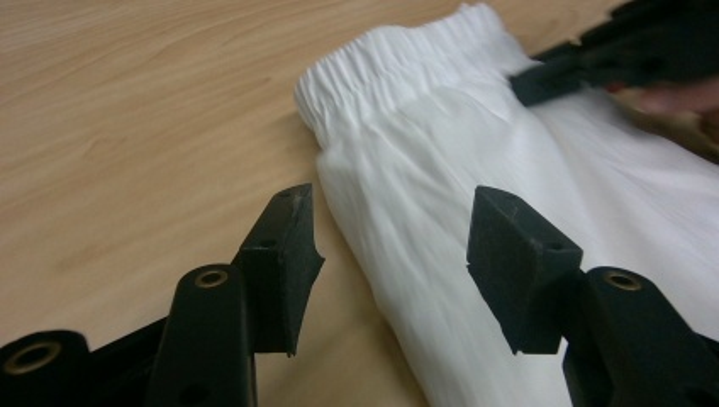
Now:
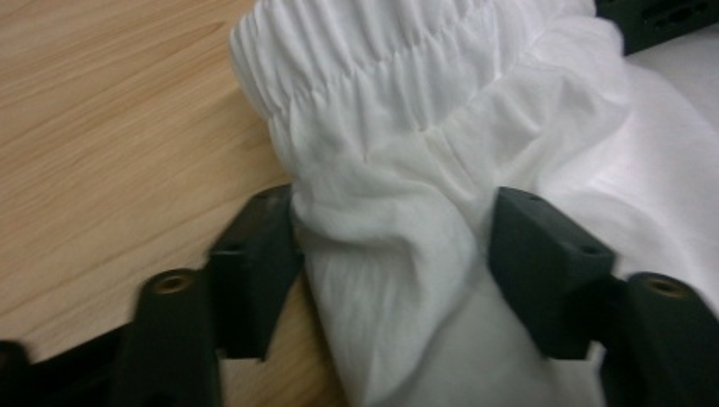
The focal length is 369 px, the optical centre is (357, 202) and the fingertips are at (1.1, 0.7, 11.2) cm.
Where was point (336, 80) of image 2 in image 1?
[346, 95]
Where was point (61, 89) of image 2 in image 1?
[173, 113]
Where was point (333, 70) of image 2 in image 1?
[344, 91]
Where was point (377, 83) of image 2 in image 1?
[365, 96]
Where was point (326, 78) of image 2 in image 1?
[341, 95]
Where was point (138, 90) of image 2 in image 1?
[220, 115]
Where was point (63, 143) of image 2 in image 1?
[178, 143]
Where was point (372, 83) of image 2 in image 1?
[363, 96]
